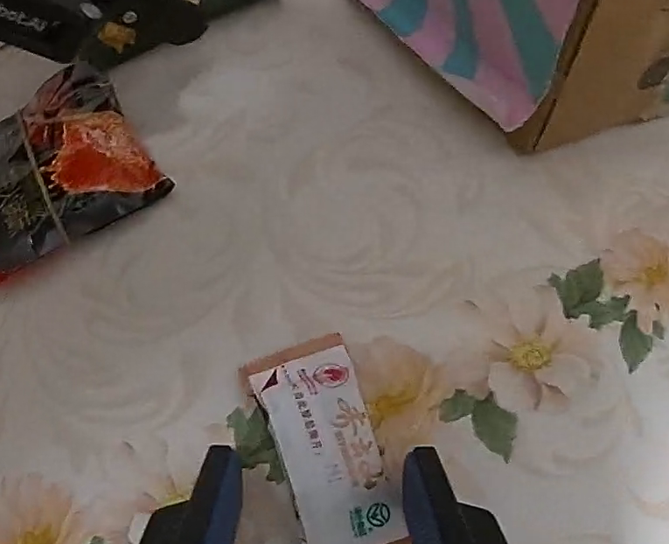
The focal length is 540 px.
Query: Quick one: depth of the spot at (578, 132)?
A) 0.173 m B) 0.605 m C) 0.323 m D) 1.133 m
Result: A
Query: I need the actual distance from the spot at (578, 132) to the spot at (284, 383), not the on-screen one.
A) 0.133 m B) 0.229 m
Result: A
Query: quick check: the spot at (284, 383) or the spot at (319, 195) closer to cam?
A) the spot at (319, 195) B) the spot at (284, 383)
Result: B
Query: Find the distance between the spot at (152, 71) and the camera.
A) 0.472 m B) 0.196 m C) 0.304 m D) 0.733 m
Result: B
